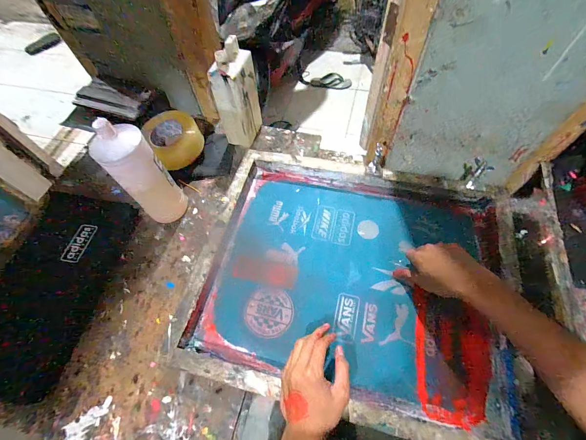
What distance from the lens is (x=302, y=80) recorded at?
1.79 m

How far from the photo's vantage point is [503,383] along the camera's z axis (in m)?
0.41

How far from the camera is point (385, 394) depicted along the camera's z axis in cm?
42.5

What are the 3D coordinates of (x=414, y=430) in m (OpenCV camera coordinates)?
(0.163, 0.283, 0.376)

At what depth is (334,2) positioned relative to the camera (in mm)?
1858

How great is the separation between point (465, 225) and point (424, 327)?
0.21 meters

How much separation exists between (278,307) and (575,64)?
0.63 meters

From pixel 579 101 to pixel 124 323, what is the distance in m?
0.91

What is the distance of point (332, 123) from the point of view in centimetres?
157.6

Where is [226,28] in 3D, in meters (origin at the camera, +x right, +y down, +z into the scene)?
(-0.250, -0.723, 1.057)

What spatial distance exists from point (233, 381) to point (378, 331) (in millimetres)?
245

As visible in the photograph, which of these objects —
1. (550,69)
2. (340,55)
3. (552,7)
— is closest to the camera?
(552,7)

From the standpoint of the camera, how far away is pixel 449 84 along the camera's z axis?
53.0 cm

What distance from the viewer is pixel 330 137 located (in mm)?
1553

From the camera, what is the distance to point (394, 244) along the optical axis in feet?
1.77

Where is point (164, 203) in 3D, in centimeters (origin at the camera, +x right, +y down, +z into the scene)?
(-25.4, -3.3, 55.2)

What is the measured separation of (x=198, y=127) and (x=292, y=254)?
1.308 ft

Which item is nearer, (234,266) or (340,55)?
(234,266)

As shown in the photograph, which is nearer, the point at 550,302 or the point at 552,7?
the point at 552,7

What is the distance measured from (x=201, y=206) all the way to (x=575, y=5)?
693 millimetres

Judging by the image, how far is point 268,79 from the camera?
1348 millimetres

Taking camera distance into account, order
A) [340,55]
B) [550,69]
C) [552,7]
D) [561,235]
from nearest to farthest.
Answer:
[552,7] < [550,69] < [561,235] < [340,55]

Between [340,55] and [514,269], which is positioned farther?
[340,55]
